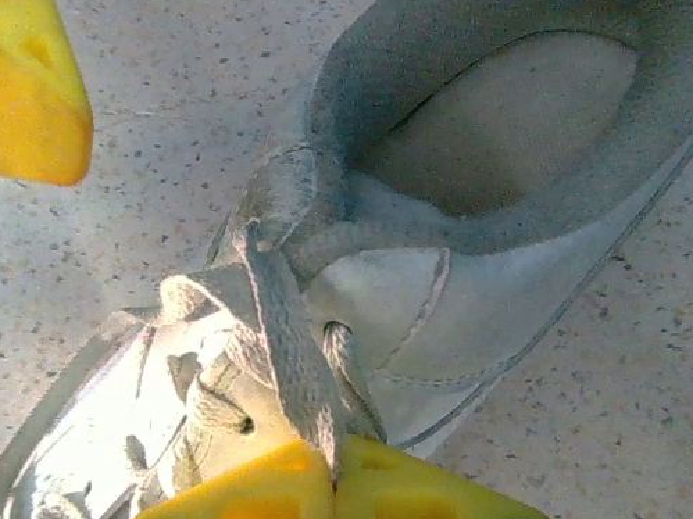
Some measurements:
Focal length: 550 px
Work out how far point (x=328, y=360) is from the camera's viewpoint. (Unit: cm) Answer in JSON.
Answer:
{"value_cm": 8.5}
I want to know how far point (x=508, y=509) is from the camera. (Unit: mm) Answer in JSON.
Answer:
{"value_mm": 66}
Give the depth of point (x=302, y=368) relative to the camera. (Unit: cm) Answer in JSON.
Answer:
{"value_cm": 7.8}
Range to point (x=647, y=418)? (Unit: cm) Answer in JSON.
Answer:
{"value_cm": 16.7}
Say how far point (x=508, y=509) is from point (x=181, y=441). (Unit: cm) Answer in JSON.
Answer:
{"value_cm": 6.1}
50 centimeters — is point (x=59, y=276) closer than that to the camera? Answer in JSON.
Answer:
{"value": true}
